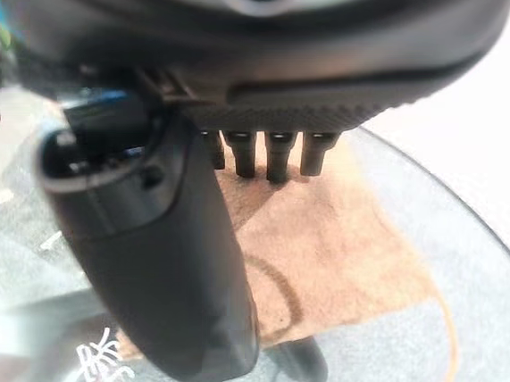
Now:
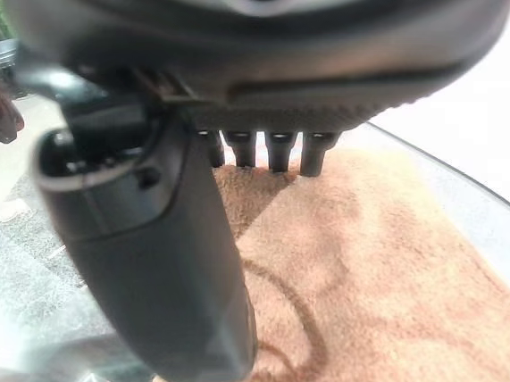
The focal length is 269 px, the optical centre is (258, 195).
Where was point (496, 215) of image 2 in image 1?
[408, 180]
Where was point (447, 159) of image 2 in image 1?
[377, 134]
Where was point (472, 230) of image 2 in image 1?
[386, 193]
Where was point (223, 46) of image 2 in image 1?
on the gripper
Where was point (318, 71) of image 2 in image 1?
on the gripper
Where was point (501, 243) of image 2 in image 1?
[406, 202]
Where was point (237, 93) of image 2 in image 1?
on the gripper
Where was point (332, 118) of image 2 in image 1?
on the gripper
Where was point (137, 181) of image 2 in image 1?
on the gripper
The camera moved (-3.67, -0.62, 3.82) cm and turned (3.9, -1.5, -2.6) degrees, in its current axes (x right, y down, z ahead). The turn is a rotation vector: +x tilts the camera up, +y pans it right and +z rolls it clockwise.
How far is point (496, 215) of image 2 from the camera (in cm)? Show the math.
Match in image 1: (408, 180)
Lens distortion: small
Corrected for the turn = (408, 180) rotated by (-3.9, 1.5, 2.6) degrees = (417, 205)
Disparity in x = 417 − 496 = -79 px
Pixels from centre = 417 − 258 = 159 px
Depth = (focal length × move right − pixels from centre × move ahead) / disparity = (269 × (-3.67) − 159 × 3.82) / (-79) = (-987.23 − 607.38) / (-79) = -1594.61 / (-79) = 20.2 cm
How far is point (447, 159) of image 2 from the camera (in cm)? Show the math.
Match in image 1: (377, 134)
Lens distortion: small
Corrected for the turn = (377, 134) rotated by (-3.9, 1.5, 2.6) degrees = (386, 158)
Disparity in x = 386 − 447 = -61 px
Pixels from centre = 386 − 258 = 128 px
Depth = (focal length × move right − pixels from centre × move ahead) / disparity = (269 × (-3.67) − 128 × 3.82) / (-61) = (-987.23 − 488.96) / (-61) = -1476.19 / (-61) = 24.2 cm
